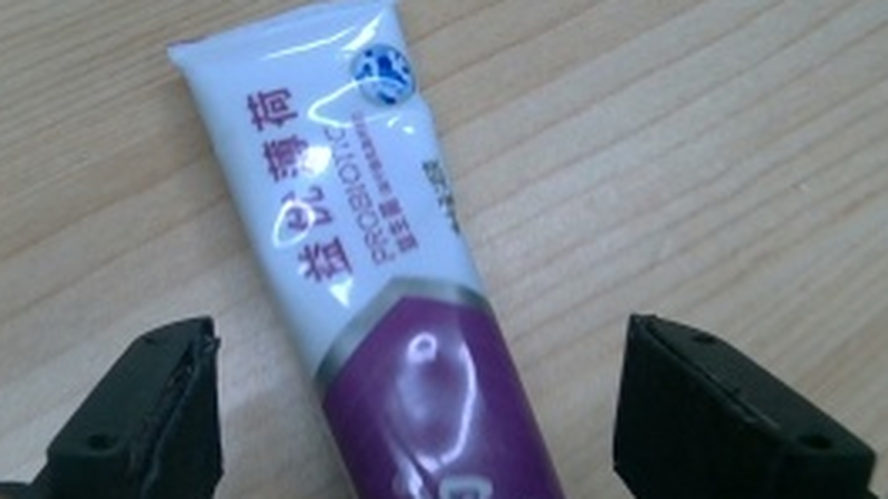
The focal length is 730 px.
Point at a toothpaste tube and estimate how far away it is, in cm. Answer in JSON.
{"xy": [313, 108], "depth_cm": 13.3}
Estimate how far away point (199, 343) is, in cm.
9.1
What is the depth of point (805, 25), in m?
0.158
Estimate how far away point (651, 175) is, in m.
0.148
